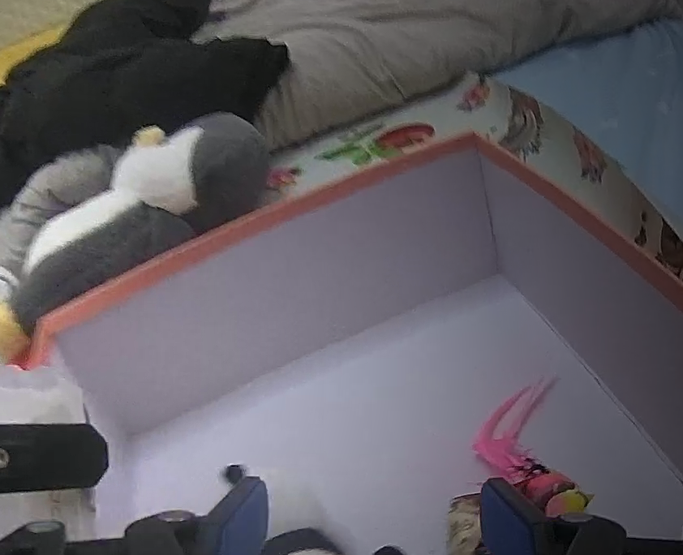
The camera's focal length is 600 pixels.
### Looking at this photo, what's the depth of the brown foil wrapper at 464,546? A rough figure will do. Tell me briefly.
I'd say 10 inches.

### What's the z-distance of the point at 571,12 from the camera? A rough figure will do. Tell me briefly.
It's roughly 29 inches from the lens.

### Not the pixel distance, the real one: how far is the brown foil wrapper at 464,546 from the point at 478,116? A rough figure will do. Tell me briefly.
roughly 20 inches

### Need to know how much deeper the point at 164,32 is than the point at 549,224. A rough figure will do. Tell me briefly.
The gap is 22 inches.

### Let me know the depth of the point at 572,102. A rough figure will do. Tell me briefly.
About 25 inches from the camera.

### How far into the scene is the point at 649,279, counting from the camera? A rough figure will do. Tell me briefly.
10 inches, roughly.

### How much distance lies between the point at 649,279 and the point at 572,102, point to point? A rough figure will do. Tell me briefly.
~18 inches

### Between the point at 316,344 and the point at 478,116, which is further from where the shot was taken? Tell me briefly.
The point at 478,116.

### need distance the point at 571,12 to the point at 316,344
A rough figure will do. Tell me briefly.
Roughly 25 inches in a straight line.

